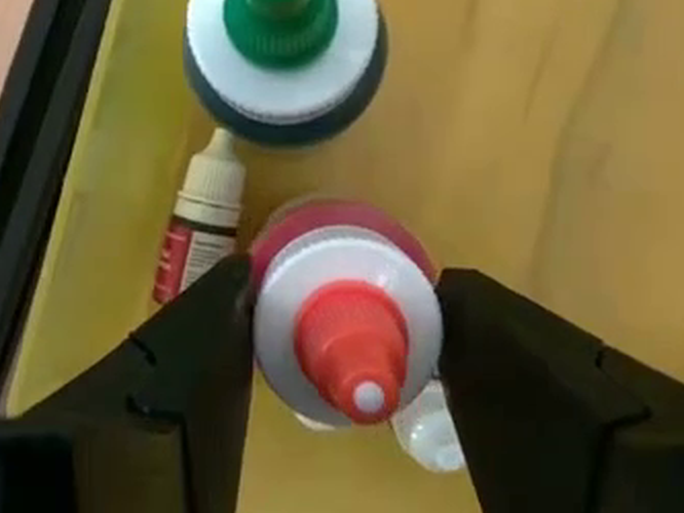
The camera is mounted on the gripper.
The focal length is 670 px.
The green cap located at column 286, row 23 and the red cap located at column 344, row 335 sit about 4 cm from each other.
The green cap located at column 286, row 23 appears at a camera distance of 8 cm.
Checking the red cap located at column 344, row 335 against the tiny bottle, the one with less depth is the red cap.
